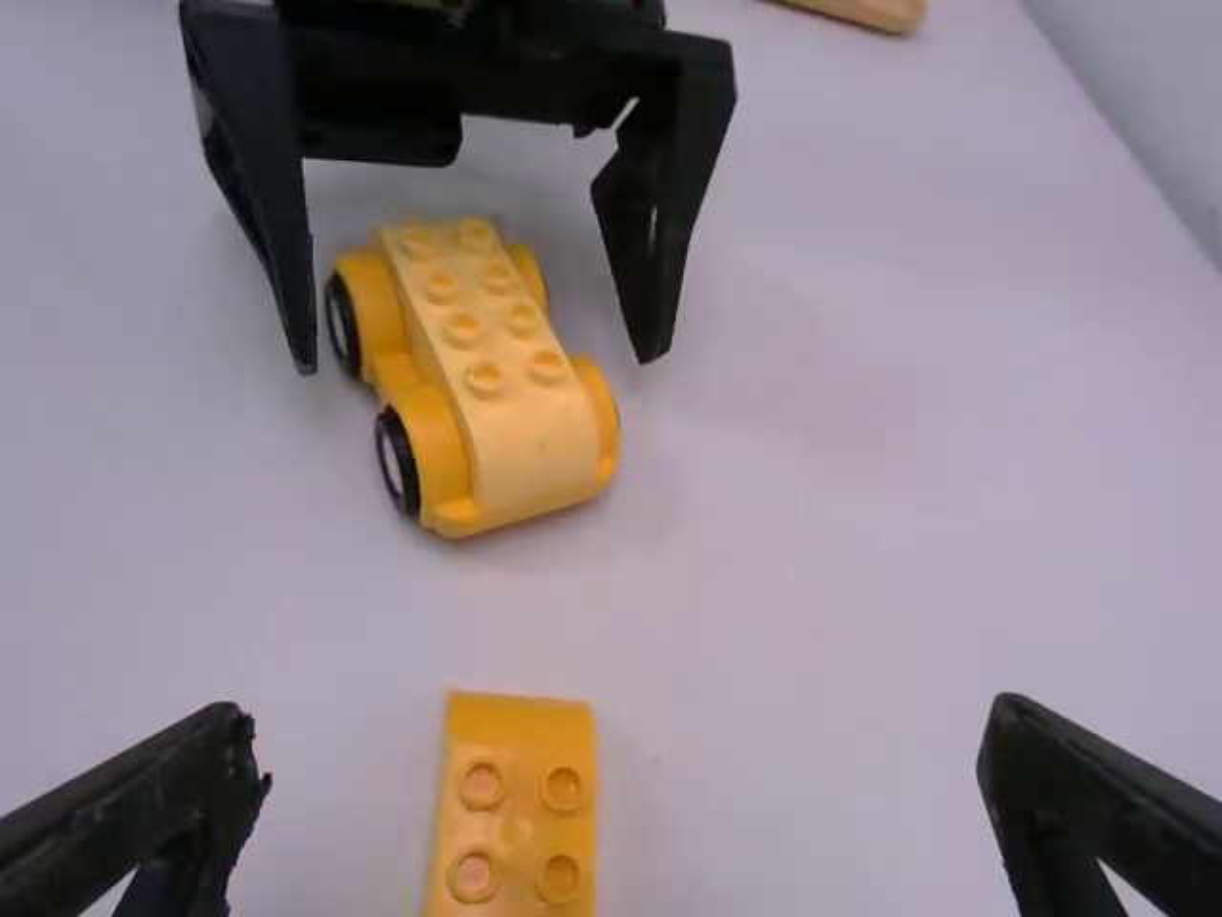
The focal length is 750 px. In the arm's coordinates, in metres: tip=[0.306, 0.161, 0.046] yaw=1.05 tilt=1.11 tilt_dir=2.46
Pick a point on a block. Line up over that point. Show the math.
Block: pixel (510, 803)
Going straight down, the gripper lands at: (524, 834)
Gap right in the picture ≈ -0.003 m
Gap up in the picture ≈ 0.006 m
Picture right, in the arm's axes = (cos(yaw), sin(yaw)) = (cos(1.05), sin(1.05)) = (0.498, 0.867)
Picture up, in the arm's axes = (-sin(yaw), cos(yaw)) = (-0.867, 0.498)
Move = gap right × picture right + gap up × picture up = -0.003 × (0.498, 0.867) + 0.006 × (-0.867, 0.498) = (-0.007, 0.000) m
New position = tip + move = (0.306, 0.161) + (-0.007, 0.000) = (0.299, 0.161) m
Length of the move = √((-0.007)² + 0.000²) = 0.007 m
Lined up before moving (within 0.02 m)? 0.007 < 0.02, so yes
